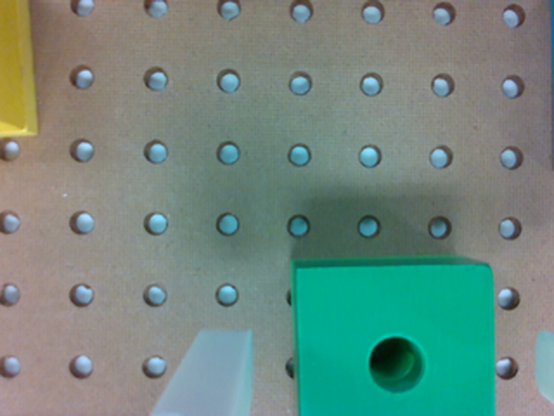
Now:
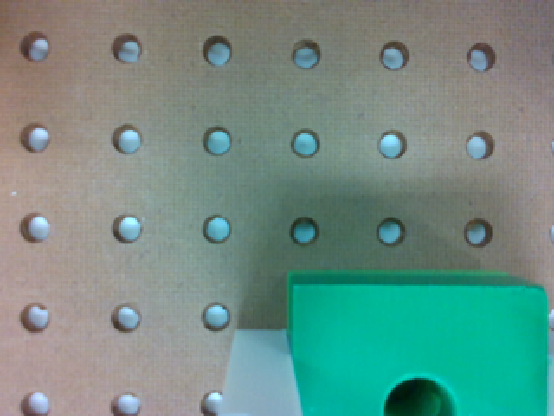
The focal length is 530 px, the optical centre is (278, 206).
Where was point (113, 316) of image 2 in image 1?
[144, 294]
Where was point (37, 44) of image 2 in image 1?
[83, 75]
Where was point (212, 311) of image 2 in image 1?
[223, 290]
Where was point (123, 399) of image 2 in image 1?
[152, 361]
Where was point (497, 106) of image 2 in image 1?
[455, 125]
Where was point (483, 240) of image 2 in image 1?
[444, 233]
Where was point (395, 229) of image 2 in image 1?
[372, 224]
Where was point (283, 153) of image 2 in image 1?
[281, 163]
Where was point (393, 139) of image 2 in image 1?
[371, 151]
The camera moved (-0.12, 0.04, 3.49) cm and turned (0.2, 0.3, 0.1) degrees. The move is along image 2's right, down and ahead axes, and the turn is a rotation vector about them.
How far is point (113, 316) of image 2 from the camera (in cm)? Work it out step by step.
In image 1: (144, 294)
Lens distortion: small
Without the rotation = (144, 294) rotated by (-0.2, -0.3, -0.1) degrees = (141, 296)
Disparity in x = 141 - 113 = 28 px
Pixels from centre = 141 - 278 = -137 px
Depth = (focal length * move right - pixels from centre * move ahead) / disparity = (530 * (-0.12) - (-137) * 3.49) / 28 = (-63.6 - (-478.13)) / 28 = 414.53 / 28 = 14.8 cm
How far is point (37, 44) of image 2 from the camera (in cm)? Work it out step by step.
In image 1: (83, 75)
Lens distortion: small
Without the rotation = (83, 75) rotated by (-0.2, -0.3, -0.1) degrees = (80, 77)
Disparity in x = 80 - 37 = 43 px
Pixels from centre = 80 - 278 = -198 px
Depth = (focal length * move right - pixels from centre * move ahead) / disparity = (530 * (-0.12) - (-198) * 3.49) / 43 = (-63.6 - (-691.02)) / 43 = 627.42 / 43 = 14.6 cm
